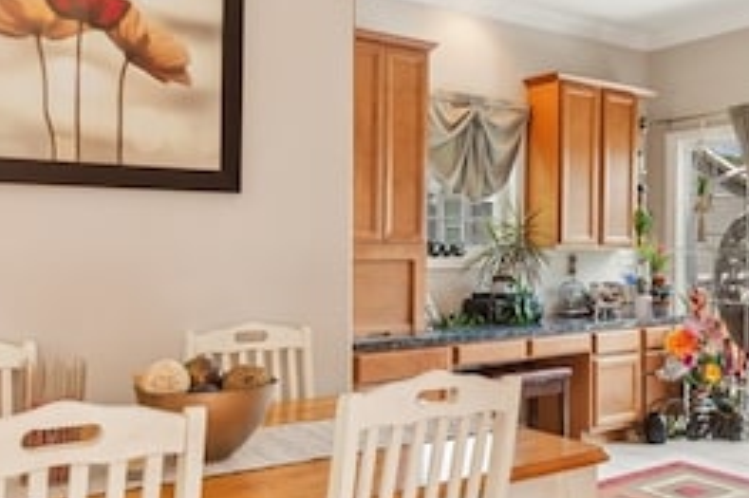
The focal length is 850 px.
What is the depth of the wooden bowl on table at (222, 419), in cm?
172.4
